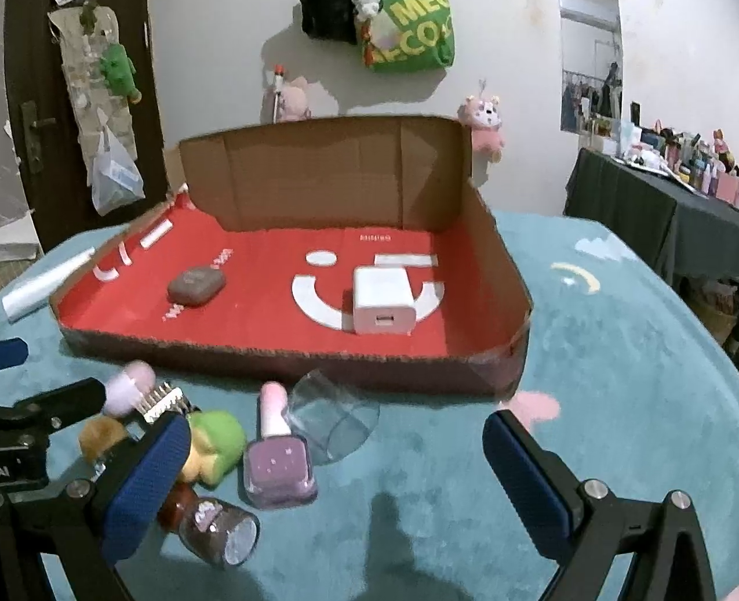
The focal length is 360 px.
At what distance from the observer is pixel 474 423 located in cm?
19.8

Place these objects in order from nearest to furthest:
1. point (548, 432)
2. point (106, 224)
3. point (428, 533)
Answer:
1. point (428, 533)
2. point (548, 432)
3. point (106, 224)

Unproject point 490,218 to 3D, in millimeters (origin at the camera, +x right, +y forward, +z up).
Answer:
(93, 257, 63)

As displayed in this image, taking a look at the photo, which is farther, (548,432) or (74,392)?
(548,432)

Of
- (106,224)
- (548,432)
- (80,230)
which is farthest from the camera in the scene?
(106,224)

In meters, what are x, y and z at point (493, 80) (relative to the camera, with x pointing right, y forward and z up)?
(0.493, 1.114, 0.838)

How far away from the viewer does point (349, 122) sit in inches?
14.28

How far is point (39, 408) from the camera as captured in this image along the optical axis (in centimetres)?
9.0

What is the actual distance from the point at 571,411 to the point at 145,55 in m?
1.88

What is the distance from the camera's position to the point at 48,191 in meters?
0.78

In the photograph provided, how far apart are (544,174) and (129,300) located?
1.49 meters

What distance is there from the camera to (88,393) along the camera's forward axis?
0.12m

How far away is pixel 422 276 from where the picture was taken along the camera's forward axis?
0.34 meters

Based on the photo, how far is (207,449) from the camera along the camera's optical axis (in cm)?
14.6

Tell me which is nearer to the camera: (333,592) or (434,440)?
(333,592)

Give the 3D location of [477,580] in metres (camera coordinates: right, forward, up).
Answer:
(0.053, 0.118, -0.125)

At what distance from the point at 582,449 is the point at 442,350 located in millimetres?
121

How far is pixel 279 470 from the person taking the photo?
0.505 ft

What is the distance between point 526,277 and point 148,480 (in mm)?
360

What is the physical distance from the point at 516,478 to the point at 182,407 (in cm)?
18.5

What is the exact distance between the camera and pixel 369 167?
392mm

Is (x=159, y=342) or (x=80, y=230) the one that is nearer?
(x=159, y=342)

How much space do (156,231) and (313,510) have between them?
36.1 centimetres
